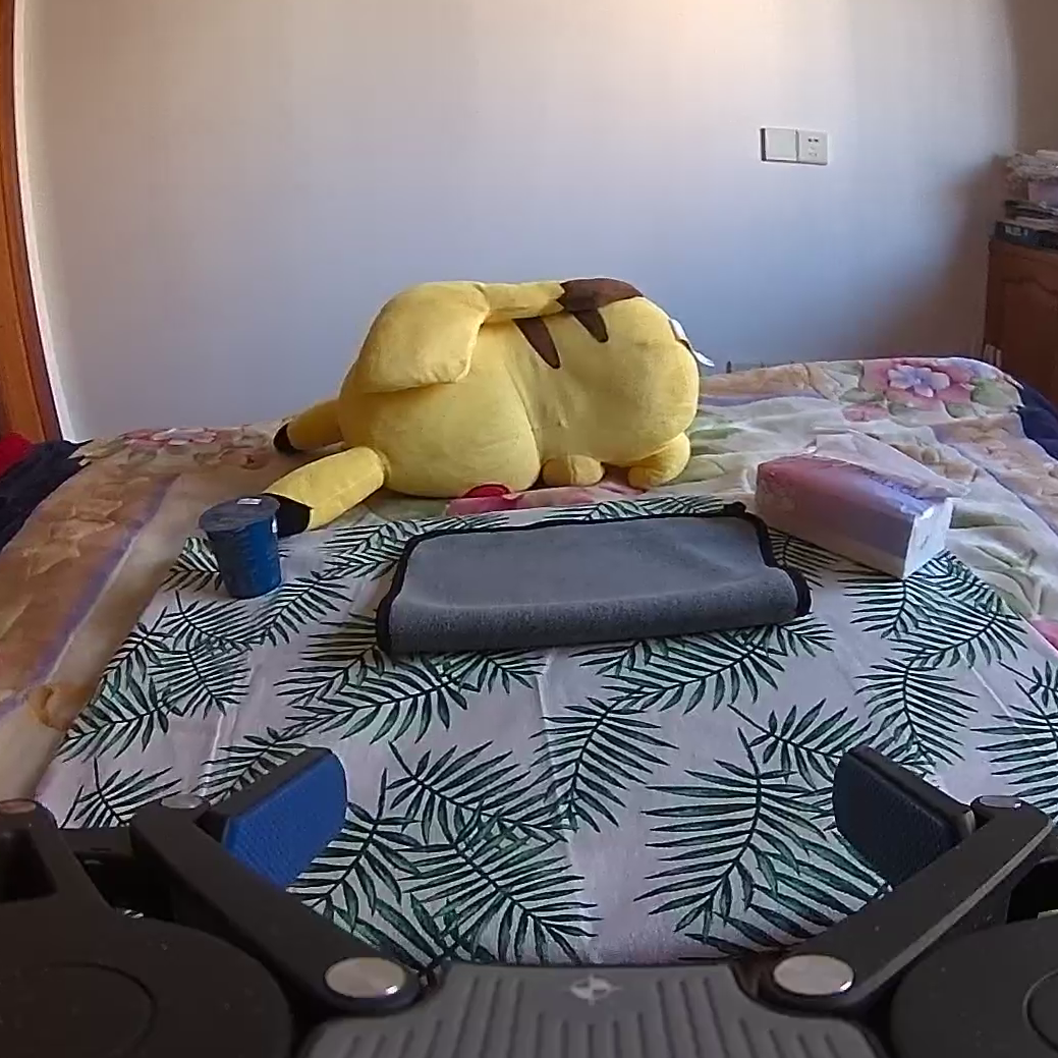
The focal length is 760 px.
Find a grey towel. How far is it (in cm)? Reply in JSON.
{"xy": [550, 583], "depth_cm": 55.1}
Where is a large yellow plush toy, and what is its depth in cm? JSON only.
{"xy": [471, 386], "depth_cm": 73.2}
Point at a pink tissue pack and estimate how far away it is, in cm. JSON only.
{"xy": [890, 523], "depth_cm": 55.7}
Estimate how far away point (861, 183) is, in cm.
162.0
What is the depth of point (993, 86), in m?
1.488
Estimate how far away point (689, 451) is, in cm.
84.0
